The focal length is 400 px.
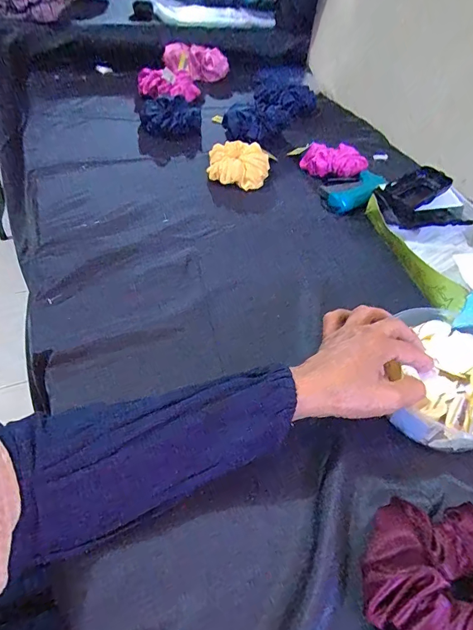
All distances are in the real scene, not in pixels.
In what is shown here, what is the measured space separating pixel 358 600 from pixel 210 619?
0.341 ft

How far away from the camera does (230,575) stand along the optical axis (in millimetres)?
289

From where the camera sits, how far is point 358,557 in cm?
29.9

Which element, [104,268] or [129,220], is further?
[129,220]

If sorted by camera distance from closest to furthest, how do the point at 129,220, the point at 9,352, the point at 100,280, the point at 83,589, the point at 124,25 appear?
1. the point at 83,589
2. the point at 100,280
3. the point at 129,220
4. the point at 124,25
5. the point at 9,352

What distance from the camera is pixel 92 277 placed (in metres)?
0.484

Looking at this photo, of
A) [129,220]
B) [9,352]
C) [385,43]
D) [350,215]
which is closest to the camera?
[129,220]

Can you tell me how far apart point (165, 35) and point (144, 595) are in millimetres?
1260

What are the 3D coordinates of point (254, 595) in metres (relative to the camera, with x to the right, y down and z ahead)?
(0.013, 0.196, 0.280)

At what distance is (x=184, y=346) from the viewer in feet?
1.463

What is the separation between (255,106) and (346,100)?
36.5 centimetres

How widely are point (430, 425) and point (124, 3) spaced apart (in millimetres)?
1198

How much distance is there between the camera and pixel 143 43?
3.459 feet

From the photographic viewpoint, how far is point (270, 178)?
2.262ft

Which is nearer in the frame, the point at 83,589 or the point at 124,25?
the point at 83,589

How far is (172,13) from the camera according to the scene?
1103 mm

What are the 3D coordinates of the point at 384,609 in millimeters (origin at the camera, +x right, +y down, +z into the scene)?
(96, 191, 260)

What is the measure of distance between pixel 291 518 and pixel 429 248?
41.2cm

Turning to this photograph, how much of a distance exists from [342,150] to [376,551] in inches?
24.41

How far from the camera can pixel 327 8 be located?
3.375 ft

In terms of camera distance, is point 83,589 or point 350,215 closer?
point 83,589

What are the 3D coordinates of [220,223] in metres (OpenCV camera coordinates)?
(-0.025, -0.136, 0.596)

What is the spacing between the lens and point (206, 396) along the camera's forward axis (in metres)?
0.308
